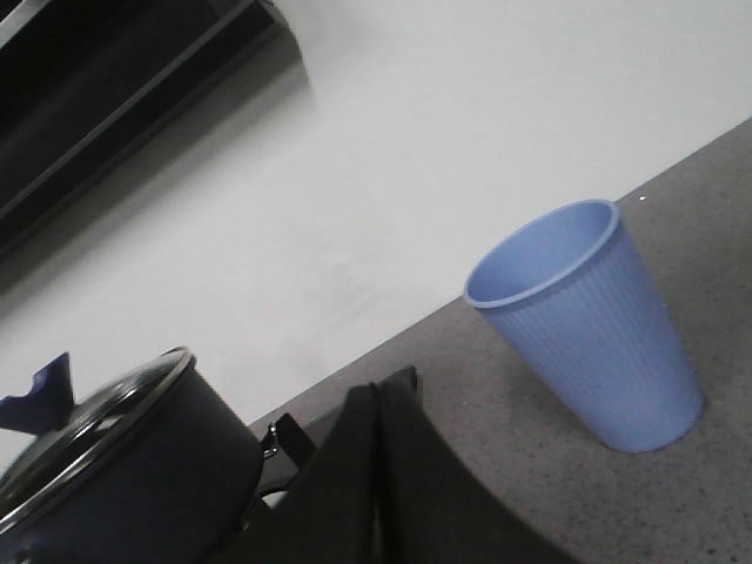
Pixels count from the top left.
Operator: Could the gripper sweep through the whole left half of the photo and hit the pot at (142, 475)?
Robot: Yes
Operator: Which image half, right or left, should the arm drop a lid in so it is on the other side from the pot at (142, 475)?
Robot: Right
